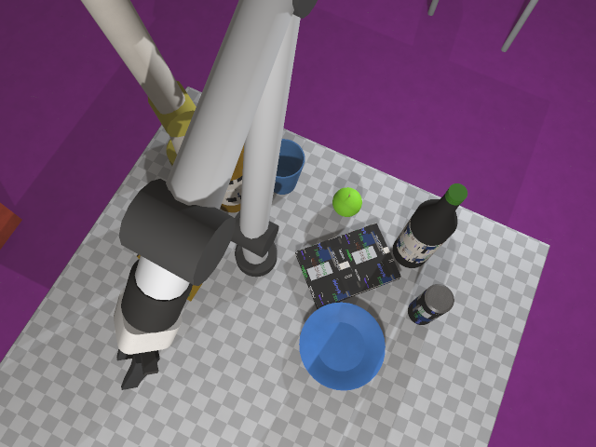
From this vantage point, how far off is the bottle at x=428, y=228?
869 mm
Tell me if the can at x=430, y=304 is farther away than the book at x=347, y=265.
no
does the plate at x=342, y=346 exceed 500 mm in distance from the camera
yes
How far into the scene is the surface at x=586, y=34, counting from the camera?
2381 mm
Estimate the camera's range to the surface at x=195, y=298.
1013 mm
Tell me the depth offset from the surface at x=322, y=342 to the surface at x=200, y=58.
1264 mm
Find the depth of the surface at x=361, y=285.
1017 mm
Given the surface at x=337, y=332 and the surface at x=197, y=230, return the one farther from the camera.
the surface at x=337, y=332
